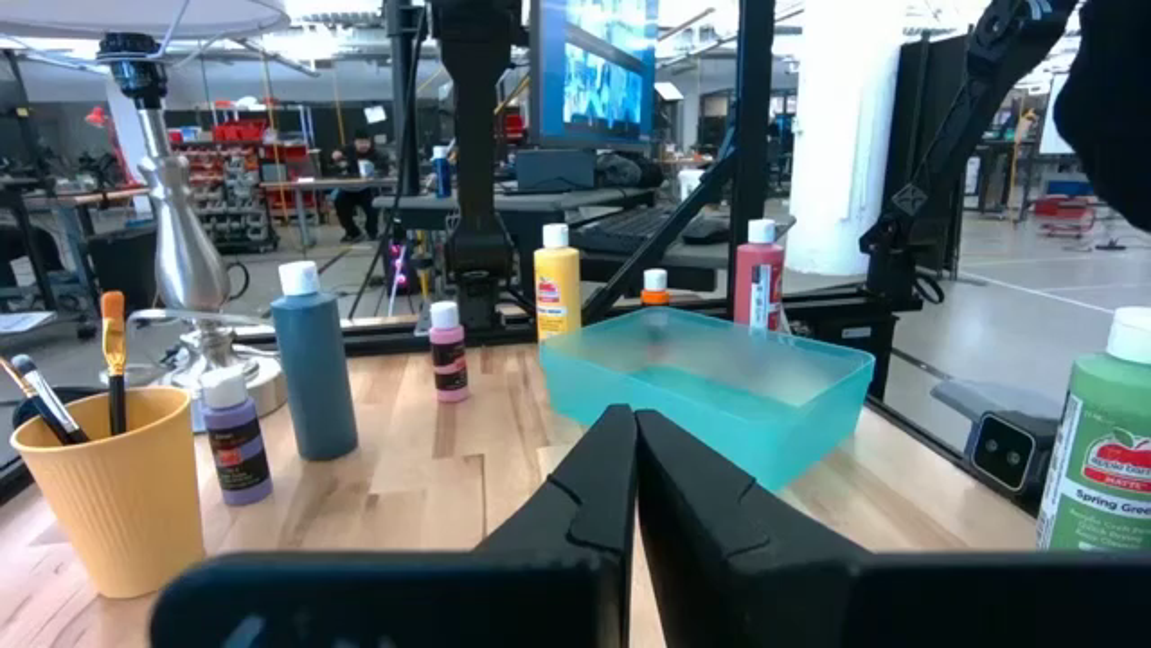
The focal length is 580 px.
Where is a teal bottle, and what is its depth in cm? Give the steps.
Position in the image: (306, 312)
Opposite edges: (298, 263), (327, 457)
Size in pixels = √((327 - 298)² + (457 - 263)²) = 196 px
Physical size ≈ 16.6 cm
Depth = focal length × physical size / size in pixels = 580 × 16.6 / 196 = 49.1 cm
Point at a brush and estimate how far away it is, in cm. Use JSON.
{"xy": [114, 297], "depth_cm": 34.7}
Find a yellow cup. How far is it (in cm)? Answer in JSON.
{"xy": [117, 479], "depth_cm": 32.2}
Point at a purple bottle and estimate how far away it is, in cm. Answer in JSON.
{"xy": [229, 407], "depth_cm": 42.1}
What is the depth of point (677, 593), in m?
0.077
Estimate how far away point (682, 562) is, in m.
0.074
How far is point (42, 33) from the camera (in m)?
0.486
